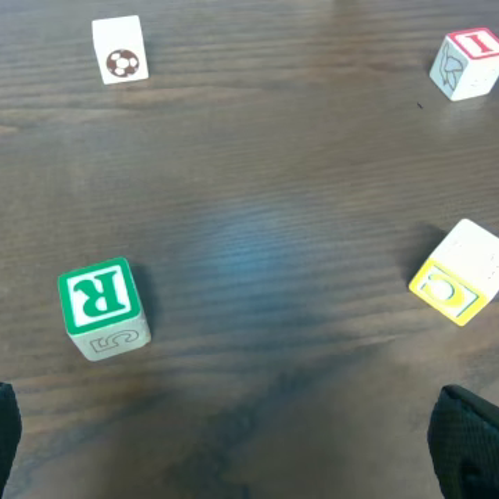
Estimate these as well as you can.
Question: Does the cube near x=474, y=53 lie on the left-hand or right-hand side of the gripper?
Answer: Right, I think.

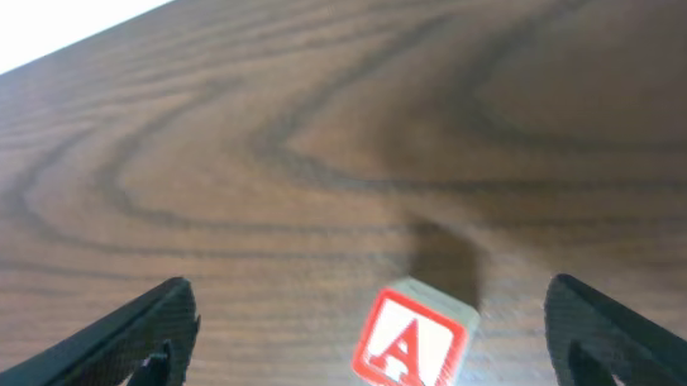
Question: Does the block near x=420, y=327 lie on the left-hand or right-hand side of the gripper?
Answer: Right, I think.

